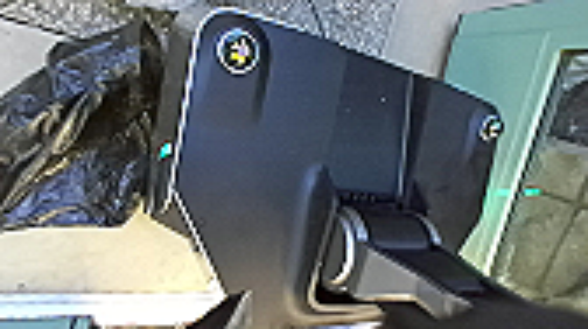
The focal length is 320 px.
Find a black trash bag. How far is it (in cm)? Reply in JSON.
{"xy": [78, 113], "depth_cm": 51.6}
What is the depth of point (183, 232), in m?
0.448
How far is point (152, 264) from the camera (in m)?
0.727
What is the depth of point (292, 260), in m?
0.475
